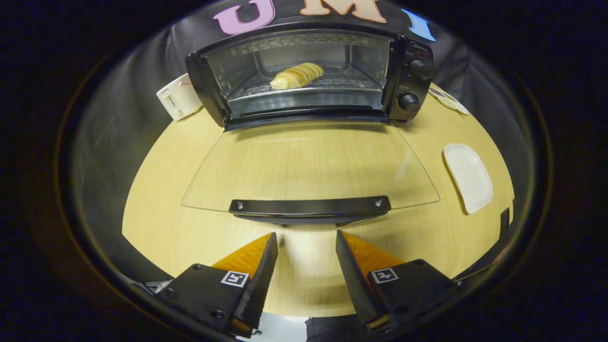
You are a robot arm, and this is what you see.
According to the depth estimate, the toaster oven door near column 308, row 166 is 0.20 meters from the camera.
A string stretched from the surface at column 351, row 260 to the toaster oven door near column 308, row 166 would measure 0.14 meters.
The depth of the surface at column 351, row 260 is 0.09 meters.
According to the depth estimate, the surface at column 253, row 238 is 0.16 meters from the camera.
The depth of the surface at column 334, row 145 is 0.22 meters.
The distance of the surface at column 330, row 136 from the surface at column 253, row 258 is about 0.21 meters.
